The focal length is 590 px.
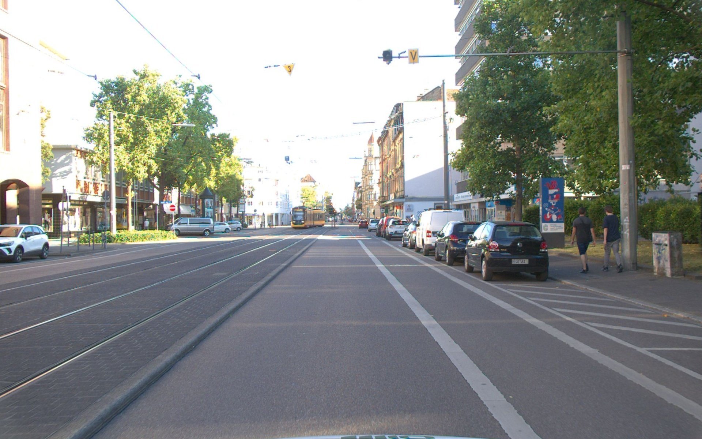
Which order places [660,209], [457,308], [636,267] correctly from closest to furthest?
[457,308] < [636,267] < [660,209]

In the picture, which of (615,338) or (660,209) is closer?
(615,338)

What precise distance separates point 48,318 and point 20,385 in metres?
5.28

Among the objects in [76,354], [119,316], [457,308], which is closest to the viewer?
[76,354]

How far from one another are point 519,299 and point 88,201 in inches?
2123

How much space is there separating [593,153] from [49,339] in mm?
18989

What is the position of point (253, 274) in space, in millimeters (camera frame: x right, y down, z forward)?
(-2900, 1575, 16564)

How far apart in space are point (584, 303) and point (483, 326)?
3707 mm

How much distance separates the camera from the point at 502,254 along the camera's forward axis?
581 inches

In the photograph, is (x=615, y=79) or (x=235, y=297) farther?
(x=615, y=79)

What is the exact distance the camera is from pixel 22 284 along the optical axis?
54.6 feet

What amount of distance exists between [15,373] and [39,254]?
24.4 metres

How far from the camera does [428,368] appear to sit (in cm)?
648

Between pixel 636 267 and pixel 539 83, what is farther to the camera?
pixel 539 83

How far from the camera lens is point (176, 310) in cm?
1051

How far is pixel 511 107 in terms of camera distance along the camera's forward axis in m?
29.5

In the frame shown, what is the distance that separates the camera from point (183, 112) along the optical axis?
210ft

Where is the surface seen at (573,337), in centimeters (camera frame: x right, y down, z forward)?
(298, 159, 812)

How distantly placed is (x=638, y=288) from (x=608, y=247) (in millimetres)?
3665

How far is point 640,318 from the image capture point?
949 cm

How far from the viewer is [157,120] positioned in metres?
56.2

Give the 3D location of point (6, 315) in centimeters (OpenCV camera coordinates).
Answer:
(-616, 168, 1040)

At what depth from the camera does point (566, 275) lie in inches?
625
